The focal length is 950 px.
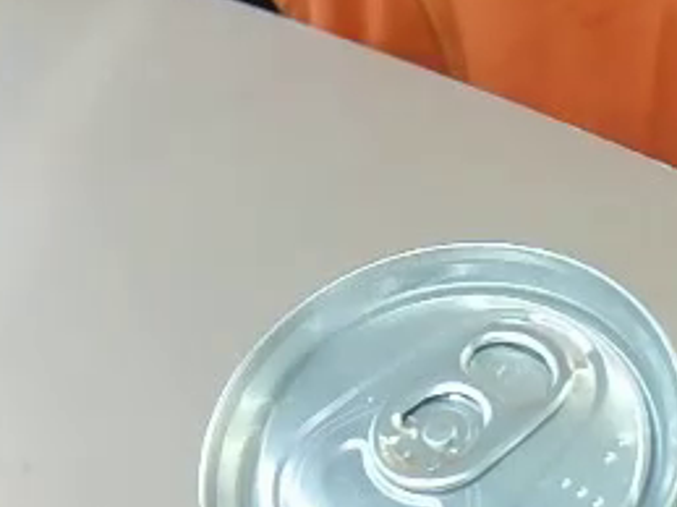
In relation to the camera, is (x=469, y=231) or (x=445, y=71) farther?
(x=445, y=71)

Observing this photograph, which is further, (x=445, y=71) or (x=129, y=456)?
(x=445, y=71)

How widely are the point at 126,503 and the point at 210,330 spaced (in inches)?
2.60

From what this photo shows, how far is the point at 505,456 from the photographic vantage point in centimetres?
9.7

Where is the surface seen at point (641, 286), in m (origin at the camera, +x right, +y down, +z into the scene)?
(0.089, 0.009, 0.269)

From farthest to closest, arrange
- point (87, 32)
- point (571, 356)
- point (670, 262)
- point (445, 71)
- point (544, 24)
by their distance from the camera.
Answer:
point (87, 32) → point (445, 71) → point (544, 24) → point (670, 262) → point (571, 356)

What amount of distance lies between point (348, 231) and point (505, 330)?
0.22 meters

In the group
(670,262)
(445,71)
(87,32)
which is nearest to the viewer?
(670,262)

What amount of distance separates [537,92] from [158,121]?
0.17m

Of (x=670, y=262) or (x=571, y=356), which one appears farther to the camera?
(x=670, y=262)

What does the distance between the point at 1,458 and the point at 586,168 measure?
22.3 cm

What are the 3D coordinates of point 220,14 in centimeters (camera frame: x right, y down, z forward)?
(-6.2, -12.3, 47.6)

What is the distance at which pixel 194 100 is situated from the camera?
42.3 centimetres

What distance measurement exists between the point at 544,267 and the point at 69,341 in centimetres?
26.0

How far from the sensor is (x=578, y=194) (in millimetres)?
303

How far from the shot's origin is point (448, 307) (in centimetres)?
11.2

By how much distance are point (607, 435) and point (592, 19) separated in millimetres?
284

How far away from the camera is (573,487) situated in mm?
93

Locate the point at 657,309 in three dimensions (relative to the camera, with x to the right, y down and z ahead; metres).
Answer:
(0.091, 0.015, 0.261)

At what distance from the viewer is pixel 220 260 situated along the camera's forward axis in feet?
1.11

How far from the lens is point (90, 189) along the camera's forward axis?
0.40 metres

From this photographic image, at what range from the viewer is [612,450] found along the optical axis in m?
0.09

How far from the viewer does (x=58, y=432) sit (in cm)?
30.8
